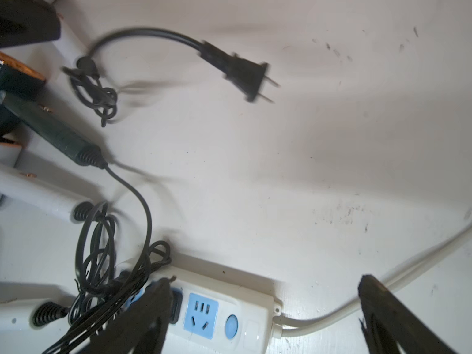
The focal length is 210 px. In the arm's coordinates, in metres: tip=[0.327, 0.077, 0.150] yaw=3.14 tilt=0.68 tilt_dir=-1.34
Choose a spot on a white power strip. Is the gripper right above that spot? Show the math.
White power strip: pixel (218, 311)
Spot straight below the gripper: (284, 249)
Error right in the picture ~ -0.065 m
Error up in the picture ~ -0.055 m
Picture right, in the arm's axes = (cos(yaw), sin(yaw)) = (cos(3.14), sin(3.14)) = (-1.000, 0.002)
Picture up, in the arm's axes = (-sin(yaw), cos(yaw)) = (-0.002, -1.000)
Move = error right * picture right + error up * picture up = -0.065 * (-1.000, 0.002) + (-0.055) * (-0.002, -1.000) = (0.065, 0.055) m
Target = tip + move = (0.327, 0.077) + (0.065, 0.055) = (0.392, 0.132) m
Length of the move = sqrt(0.065**2 + 0.055**2) = 0.085 m
Lined up (within 0.02 m)? 0.085 >= 0.02, so no
